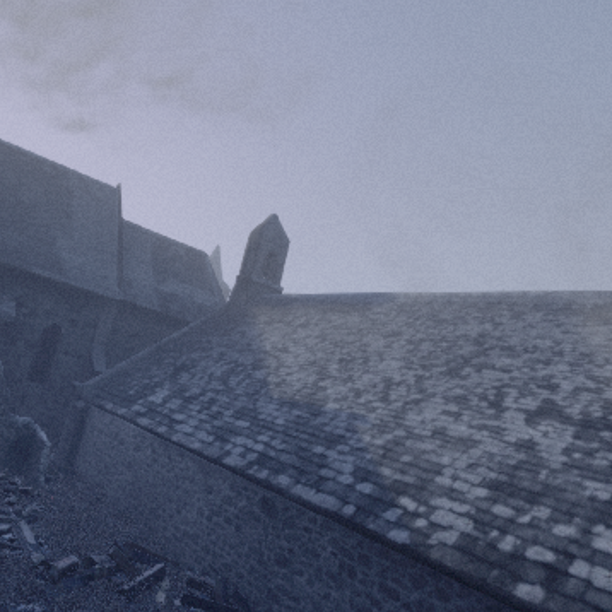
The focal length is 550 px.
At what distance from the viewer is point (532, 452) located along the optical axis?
10.4 meters

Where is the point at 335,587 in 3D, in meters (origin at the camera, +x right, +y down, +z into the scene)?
(0.42, 4.86, 10.14)

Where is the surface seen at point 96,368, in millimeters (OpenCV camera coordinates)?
(-8843, 2634, 22086)

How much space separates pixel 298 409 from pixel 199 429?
292cm

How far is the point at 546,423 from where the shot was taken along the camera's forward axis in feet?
36.1

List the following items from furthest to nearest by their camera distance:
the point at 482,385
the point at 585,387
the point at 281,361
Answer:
the point at 281,361, the point at 482,385, the point at 585,387

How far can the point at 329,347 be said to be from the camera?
17.3 metres

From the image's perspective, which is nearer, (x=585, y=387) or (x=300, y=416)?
(x=585, y=387)

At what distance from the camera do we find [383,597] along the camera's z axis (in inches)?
372

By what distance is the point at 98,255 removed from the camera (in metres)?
24.2

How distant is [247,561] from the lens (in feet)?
39.0

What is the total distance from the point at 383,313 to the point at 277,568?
941 cm

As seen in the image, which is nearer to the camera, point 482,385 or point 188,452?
point 482,385

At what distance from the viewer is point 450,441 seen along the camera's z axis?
1126 cm

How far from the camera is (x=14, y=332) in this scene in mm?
20870

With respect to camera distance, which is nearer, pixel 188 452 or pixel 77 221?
pixel 188 452

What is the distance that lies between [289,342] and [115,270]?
1051 cm

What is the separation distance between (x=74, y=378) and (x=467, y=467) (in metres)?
17.6

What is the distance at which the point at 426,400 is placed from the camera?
12.8 m

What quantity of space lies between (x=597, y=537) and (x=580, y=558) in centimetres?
43

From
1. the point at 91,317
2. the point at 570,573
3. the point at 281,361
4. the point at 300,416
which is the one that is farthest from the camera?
the point at 91,317

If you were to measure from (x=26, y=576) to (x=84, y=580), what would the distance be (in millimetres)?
1265

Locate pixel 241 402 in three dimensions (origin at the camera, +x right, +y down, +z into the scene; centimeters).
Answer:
(-192, 273, 1573)
